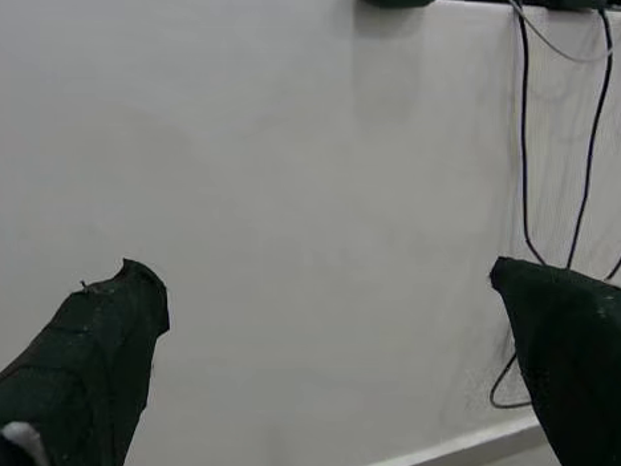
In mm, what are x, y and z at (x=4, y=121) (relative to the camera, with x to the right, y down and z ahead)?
(-283, -103, 488)

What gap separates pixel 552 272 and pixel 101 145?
0.512 meters

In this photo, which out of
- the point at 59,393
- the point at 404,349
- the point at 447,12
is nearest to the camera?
the point at 59,393

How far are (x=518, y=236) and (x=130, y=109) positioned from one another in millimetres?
583

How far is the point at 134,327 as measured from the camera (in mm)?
85

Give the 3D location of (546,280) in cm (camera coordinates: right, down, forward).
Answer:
(4.0, 0.8, 9.2)

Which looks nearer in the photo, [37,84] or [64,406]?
[64,406]

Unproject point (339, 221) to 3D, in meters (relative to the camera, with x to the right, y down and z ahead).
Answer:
(0.035, -0.015, 0.678)

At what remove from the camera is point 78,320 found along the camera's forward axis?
0.077m

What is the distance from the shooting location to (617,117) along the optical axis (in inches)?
31.00

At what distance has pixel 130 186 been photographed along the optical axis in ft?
1.833

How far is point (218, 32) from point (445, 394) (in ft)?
2.244

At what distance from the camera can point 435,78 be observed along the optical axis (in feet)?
2.119

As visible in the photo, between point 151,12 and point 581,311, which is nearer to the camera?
point 581,311

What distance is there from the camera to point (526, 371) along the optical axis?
0.098 meters

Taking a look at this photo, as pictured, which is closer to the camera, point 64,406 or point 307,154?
point 64,406

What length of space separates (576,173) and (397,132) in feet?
1.069

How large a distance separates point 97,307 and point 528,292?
0.235 ft

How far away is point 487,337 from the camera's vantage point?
0.889 metres

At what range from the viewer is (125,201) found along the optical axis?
1.847ft

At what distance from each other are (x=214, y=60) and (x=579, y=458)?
52.1 centimetres

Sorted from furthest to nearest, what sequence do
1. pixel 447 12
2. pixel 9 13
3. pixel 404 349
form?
1. pixel 404 349
2. pixel 447 12
3. pixel 9 13

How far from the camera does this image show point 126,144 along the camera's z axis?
539 mm
